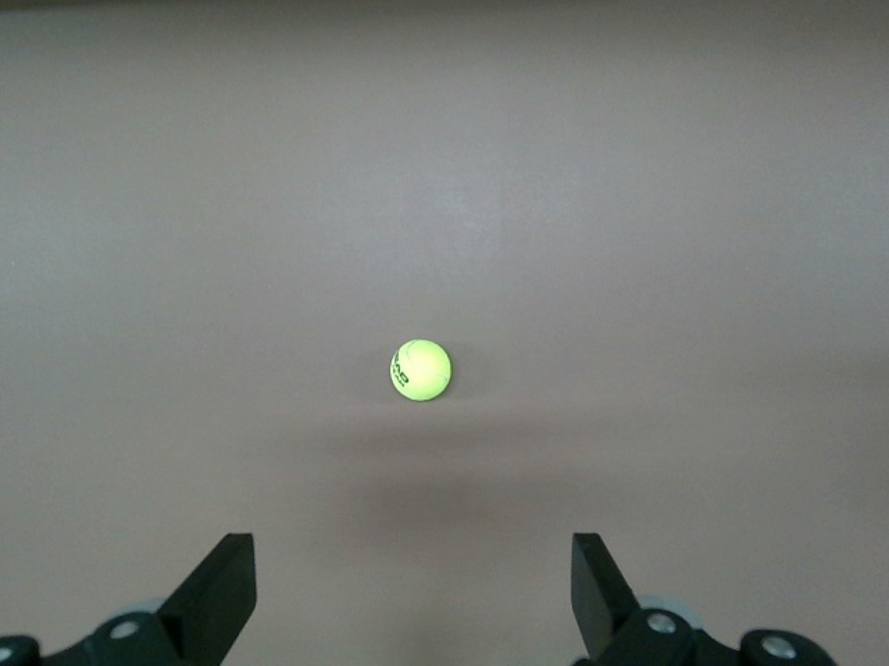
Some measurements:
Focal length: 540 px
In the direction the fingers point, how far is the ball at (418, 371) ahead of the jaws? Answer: About 0.402 meters.
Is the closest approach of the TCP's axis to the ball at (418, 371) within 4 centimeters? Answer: Yep.
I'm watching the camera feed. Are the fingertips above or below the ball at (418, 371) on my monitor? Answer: Below.
